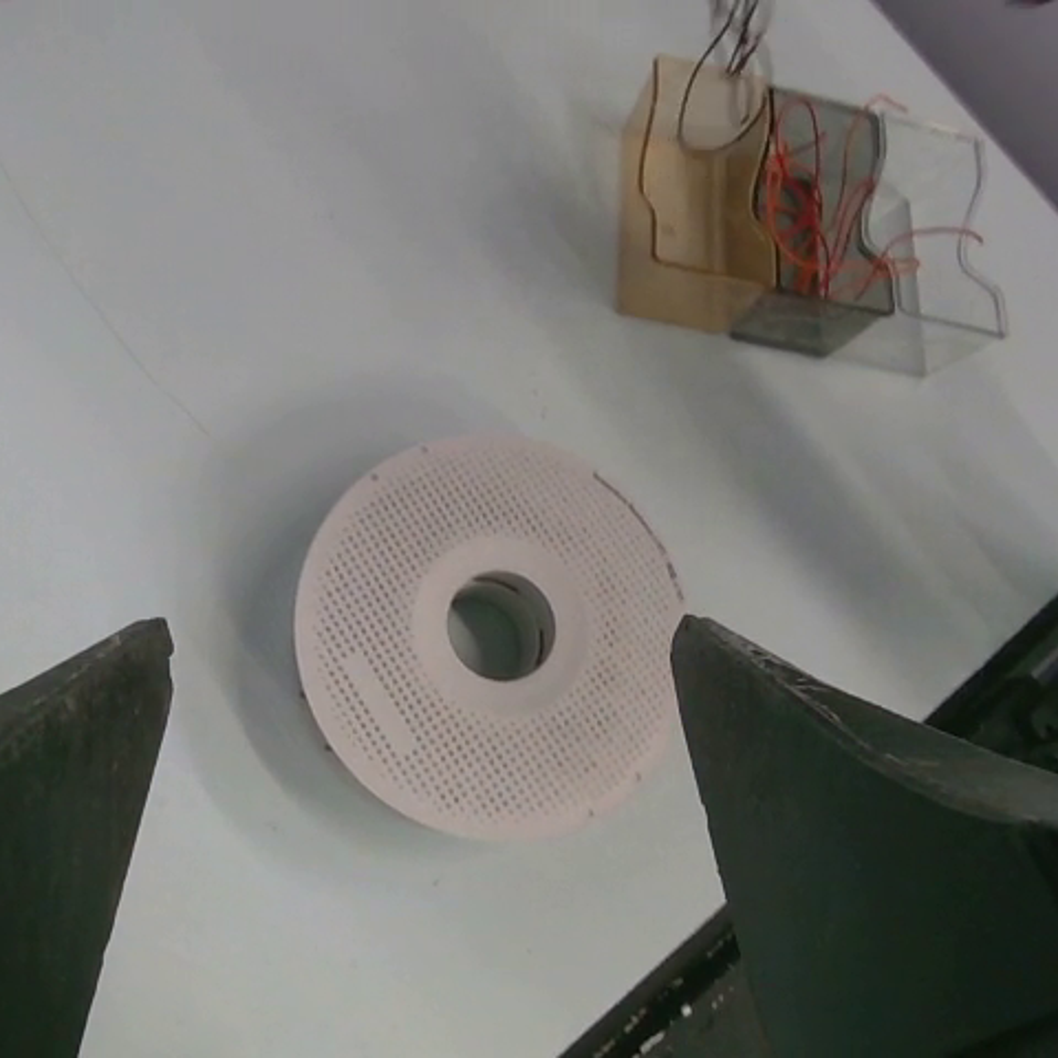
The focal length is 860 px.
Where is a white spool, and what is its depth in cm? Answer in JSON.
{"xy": [503, 523], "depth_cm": 43.4}
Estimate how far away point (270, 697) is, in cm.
45.1
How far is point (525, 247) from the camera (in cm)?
56.6
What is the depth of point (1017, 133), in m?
0.72
